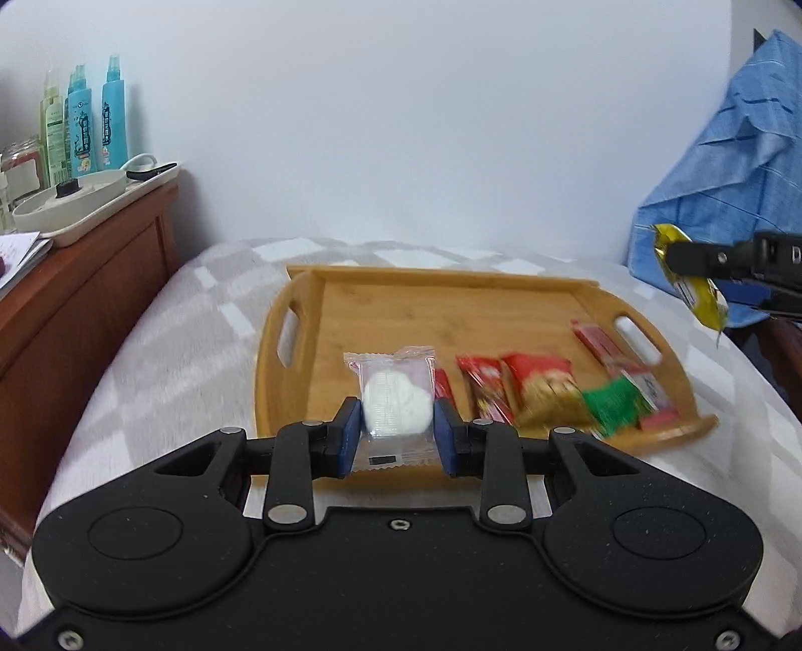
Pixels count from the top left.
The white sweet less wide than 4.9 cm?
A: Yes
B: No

A

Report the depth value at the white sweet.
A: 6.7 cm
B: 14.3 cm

B

